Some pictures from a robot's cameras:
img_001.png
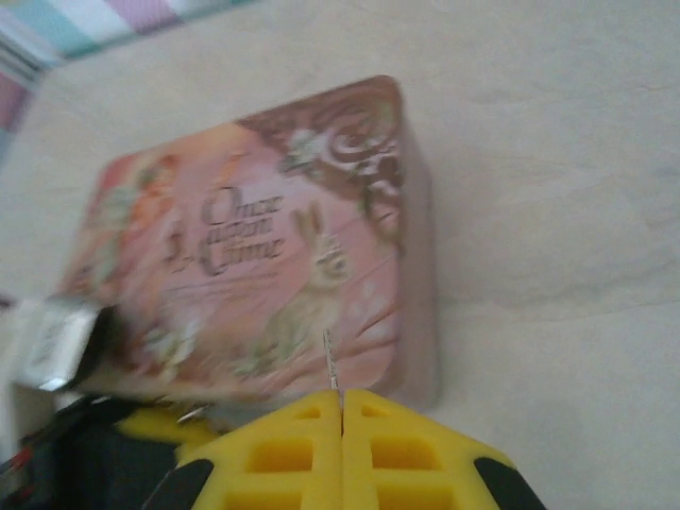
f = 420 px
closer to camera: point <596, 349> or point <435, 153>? Point <596, 349>.
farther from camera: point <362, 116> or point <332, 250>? Point <362, 116>.
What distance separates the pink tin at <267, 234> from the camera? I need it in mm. 228 millimeters.
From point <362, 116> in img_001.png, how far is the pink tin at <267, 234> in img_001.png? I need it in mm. 84 millimeters.
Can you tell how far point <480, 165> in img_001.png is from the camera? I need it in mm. 286 millimeters.
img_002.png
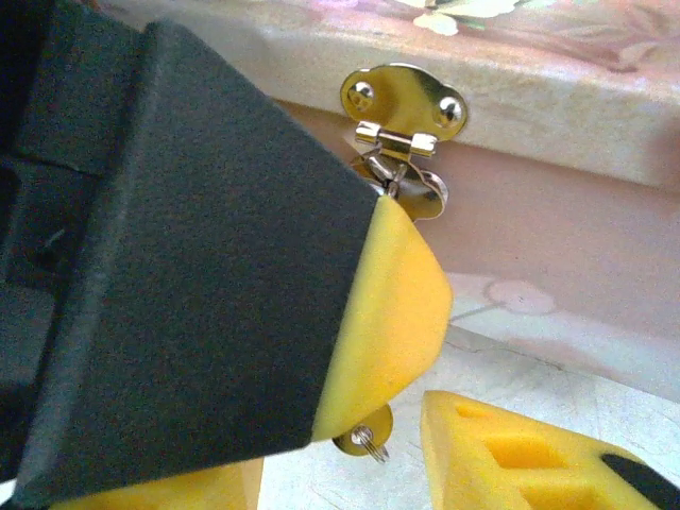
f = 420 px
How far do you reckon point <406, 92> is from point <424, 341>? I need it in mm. 45 millimeters.
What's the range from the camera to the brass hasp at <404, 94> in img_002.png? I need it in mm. 76 millimeters.
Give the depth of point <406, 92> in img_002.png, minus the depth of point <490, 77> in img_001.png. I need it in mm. -231 millimeters.
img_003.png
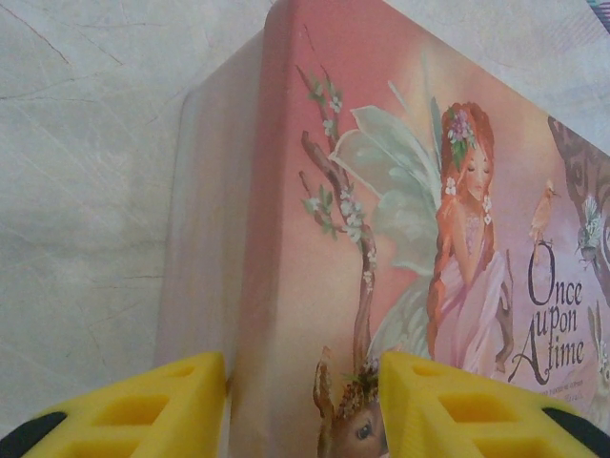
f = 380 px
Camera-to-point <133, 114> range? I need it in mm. 143 millimeters.
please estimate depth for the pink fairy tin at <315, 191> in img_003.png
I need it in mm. 88 millimeters.
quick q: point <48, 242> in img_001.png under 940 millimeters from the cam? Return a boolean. True
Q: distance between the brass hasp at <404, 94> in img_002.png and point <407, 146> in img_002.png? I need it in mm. 10 millimeters.
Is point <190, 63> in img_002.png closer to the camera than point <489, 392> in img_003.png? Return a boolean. True
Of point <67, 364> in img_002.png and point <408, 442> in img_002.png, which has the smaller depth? Point <67, 364> in img_002.png.
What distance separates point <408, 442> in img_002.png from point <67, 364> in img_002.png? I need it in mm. 171 millimeters.
